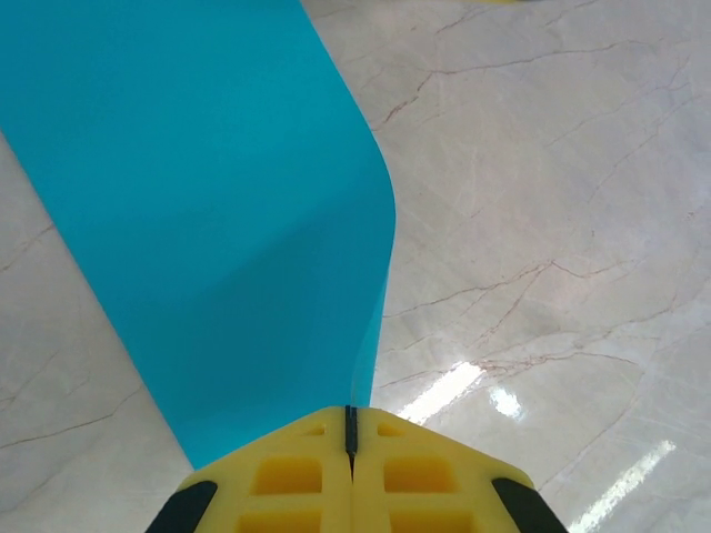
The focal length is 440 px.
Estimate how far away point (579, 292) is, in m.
0.175
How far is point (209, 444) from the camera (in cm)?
13.3
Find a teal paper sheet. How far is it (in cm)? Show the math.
Pixel: (189, 136)
Opposite edges: (77, 261), (356, 107)
Apparent size = sqrt((356 - 77)^2 + (261 - 107)^2) = 319 px
Physical size: about 10.2 cm
Depth = focal length * physical size / apparent size = 440 * 10.2 / 319 = 14.1 cm
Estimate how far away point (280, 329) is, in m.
0.140
